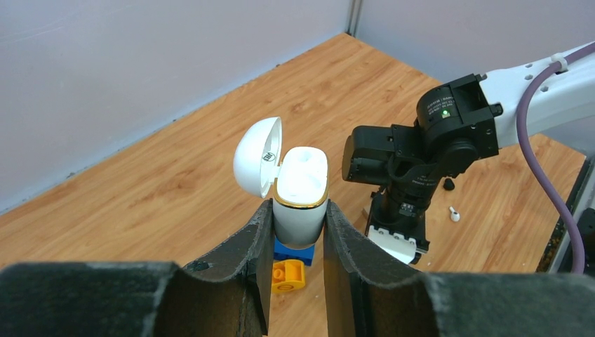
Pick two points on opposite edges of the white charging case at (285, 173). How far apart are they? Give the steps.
Real size ≈ 5.1 cm
Edges: (251, 126), (322, 225)
Apparent size = √((322 - 251)² + (225 - 126)²) = 122 px
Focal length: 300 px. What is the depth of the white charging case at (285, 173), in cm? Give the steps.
Depth = focal length × real size / apparent size = 300 × 5.1 / 122 = 12.5 cm
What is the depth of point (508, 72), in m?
0.286
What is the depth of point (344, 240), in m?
0.097
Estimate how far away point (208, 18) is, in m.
0.600
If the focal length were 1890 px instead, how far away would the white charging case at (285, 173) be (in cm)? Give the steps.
Depth = focal length × real size / apparent size = 1890 × 5.1 / 122 = 79.0 cm
